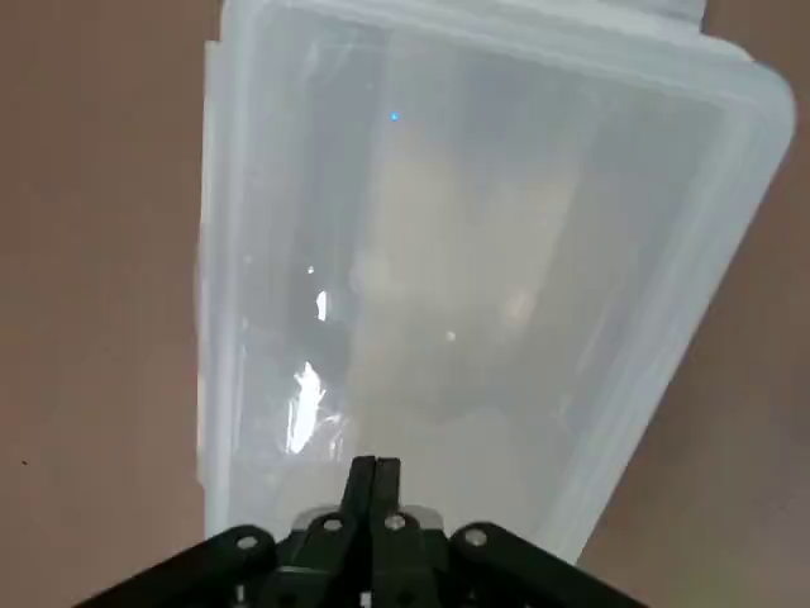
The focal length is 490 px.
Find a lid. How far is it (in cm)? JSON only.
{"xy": [479, 208], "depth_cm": 24.5}
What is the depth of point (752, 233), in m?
0.260
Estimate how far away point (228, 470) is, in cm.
31.2
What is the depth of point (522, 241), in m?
0.251
